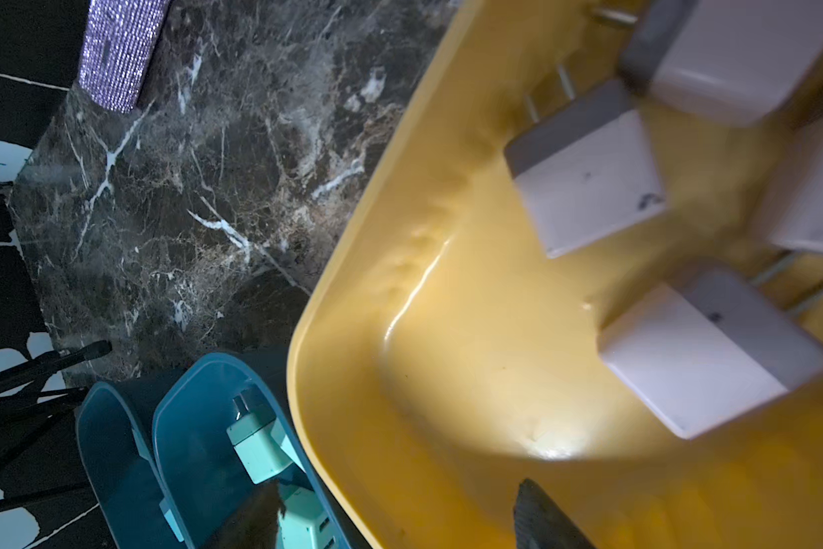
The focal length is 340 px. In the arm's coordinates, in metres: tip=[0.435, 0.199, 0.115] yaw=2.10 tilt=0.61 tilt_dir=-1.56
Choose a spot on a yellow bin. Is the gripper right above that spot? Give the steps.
Yellow bin: at (460, 337)
Going straight down, the gripper lands at: (488, 379)
Gap right in the image: about -0.016 m
Gap up in the image: about 0.019 m
Image right, in the arm's axes = (cos(yaw), sin(yaw)) = (cos(2.10), sin(2.10)) = (-0.505, 0.863)
Image up, in the arm's axes = (-sin(yaw), cos(yaw)) = (-0.863, -0.505)
Move = gap right * image right + gap up * image up = -0.016 * (-0.505, 0.863) + 0.019 * (-0.863, -0.505) = (-0.008, -0.023) m
Target = tip + move = (0.435, 0.199) + (-0.008, -0.023) = (0.427, 0.176) m
Length of the move = sqrt((-0.008)^2 + (-0.023)^2) = 0.024 m
Lined up (within 0.02 m)? 0.024 >= 0.02, so no
